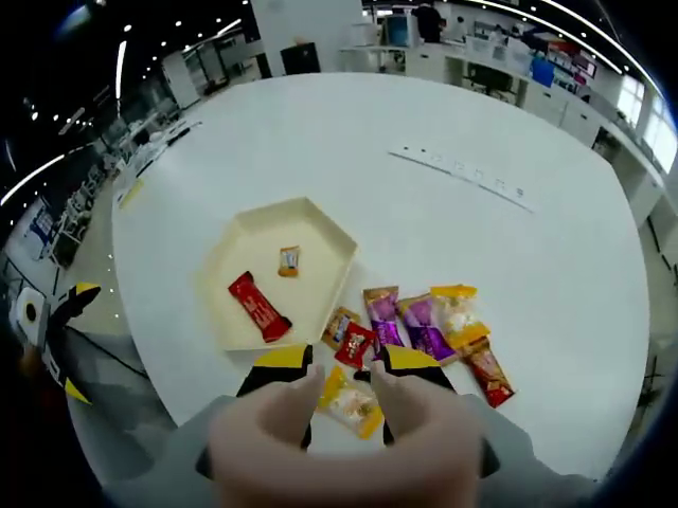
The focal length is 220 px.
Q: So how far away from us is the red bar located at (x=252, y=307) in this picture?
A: 236 mm
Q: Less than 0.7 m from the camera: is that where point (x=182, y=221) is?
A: yes
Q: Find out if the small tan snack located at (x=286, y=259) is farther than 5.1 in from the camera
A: yes
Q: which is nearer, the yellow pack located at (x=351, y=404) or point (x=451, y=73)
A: the yellow pack located at (x=351, y=404)
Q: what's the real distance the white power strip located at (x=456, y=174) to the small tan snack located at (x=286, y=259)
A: 304 mm
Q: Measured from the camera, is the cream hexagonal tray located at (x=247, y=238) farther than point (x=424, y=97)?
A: no
